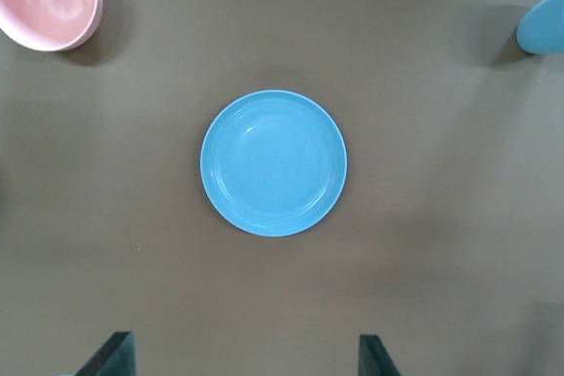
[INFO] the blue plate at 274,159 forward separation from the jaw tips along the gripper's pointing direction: 15 in
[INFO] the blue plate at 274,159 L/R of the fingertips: Right
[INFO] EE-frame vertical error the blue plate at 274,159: 3 in up
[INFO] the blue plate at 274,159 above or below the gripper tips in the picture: Above
